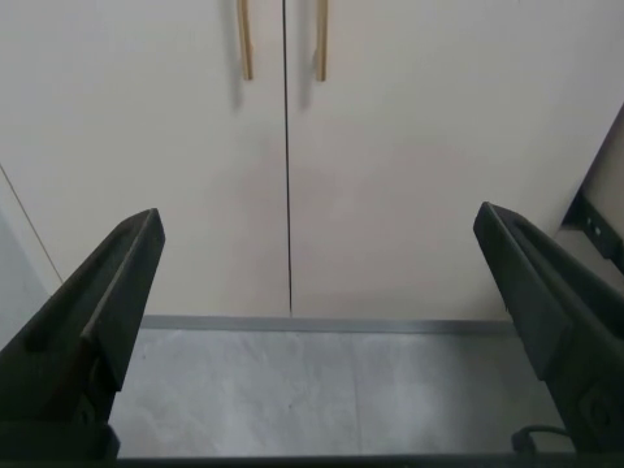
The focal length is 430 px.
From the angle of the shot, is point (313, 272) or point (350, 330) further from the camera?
point (350, 330)

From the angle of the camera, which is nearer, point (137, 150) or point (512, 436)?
point (137, 150)

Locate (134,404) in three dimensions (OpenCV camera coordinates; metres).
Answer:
(-0.323, 0.309, 0.733)

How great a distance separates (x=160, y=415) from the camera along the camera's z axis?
0.72 meters

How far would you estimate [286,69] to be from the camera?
47.9 cm

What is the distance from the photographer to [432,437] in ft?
2.35

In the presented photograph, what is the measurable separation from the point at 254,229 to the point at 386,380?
39.3 centimetres

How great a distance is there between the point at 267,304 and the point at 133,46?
0.45 metres

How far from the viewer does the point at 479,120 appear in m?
0.52

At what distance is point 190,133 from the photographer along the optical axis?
527 millimetres

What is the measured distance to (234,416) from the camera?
2.391ft

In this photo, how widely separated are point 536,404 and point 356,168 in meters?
0.56

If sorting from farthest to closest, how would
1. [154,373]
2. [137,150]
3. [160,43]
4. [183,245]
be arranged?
[154,373] > [183,245] > [137,150] > [160,43]

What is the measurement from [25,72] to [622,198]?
0.74 meters

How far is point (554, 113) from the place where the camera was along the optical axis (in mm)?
519

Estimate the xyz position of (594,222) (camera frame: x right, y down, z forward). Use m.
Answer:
(0.384, -0.015, 0.590)

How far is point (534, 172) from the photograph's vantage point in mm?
573

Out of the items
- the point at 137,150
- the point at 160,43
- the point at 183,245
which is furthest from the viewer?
the point at 183,245

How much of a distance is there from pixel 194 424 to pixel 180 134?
1.635ft

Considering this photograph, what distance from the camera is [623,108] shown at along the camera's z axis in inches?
21.10

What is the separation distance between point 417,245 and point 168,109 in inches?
15.93

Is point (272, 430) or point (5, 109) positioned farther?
point (272, 430)

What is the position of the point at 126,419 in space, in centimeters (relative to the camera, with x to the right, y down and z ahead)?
(-32.9, 32.7, 71.5)
